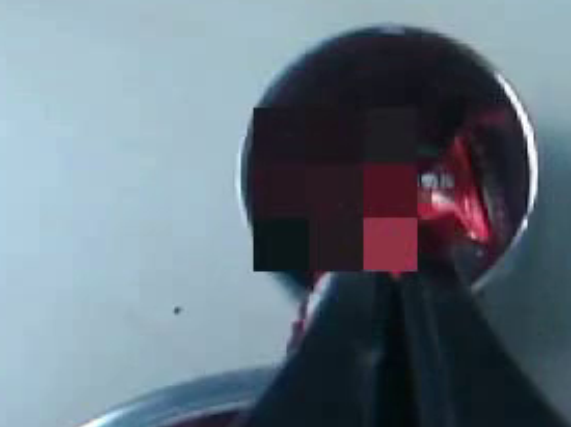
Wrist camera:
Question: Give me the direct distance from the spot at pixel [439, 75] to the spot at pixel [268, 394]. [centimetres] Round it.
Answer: Somewhere around 16 cm.

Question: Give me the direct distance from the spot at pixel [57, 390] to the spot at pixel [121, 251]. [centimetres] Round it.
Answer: Somewhere around 4 cm.

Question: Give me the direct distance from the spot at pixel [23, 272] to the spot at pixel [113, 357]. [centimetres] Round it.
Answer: Somewhere around 4 cm.

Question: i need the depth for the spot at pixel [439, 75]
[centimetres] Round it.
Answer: Roughly 24 cm.

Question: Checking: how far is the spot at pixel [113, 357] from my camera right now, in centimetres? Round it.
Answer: The camera is 31 cm from the spot at pixel [113, 357].

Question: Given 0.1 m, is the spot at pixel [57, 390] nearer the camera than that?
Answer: No

